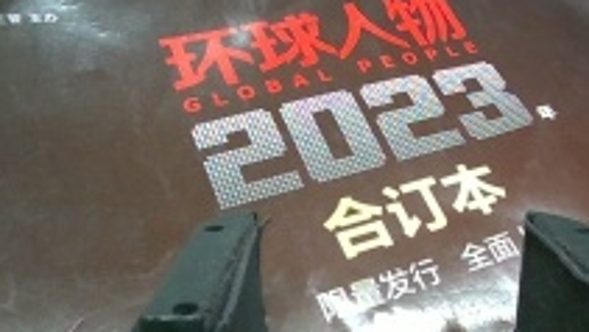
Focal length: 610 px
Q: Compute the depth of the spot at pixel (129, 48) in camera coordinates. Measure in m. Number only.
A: 0.15
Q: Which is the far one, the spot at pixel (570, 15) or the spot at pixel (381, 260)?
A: spot at pixel (570, 15)
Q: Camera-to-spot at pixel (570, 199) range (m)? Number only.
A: 0.13
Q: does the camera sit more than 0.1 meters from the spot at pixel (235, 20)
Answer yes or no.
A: yes
